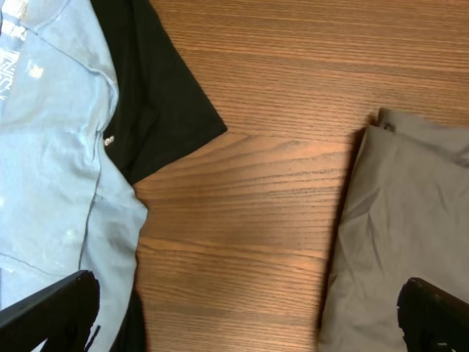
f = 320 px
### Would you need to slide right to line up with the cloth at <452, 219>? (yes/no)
Yes.

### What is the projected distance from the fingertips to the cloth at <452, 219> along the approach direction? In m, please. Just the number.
0.206

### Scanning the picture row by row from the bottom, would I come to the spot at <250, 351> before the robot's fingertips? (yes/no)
Yes.

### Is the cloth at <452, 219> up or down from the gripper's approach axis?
down

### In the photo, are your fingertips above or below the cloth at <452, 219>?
Below.

